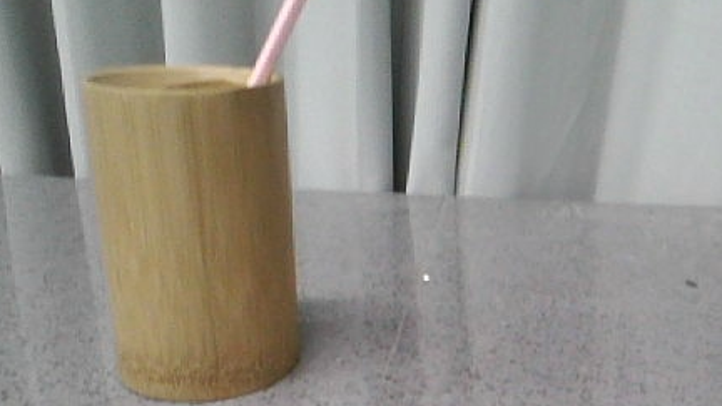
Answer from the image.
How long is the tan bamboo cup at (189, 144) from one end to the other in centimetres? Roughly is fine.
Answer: Approximately 15 cm.
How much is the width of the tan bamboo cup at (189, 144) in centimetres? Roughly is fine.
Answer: Approximately 7 cm.
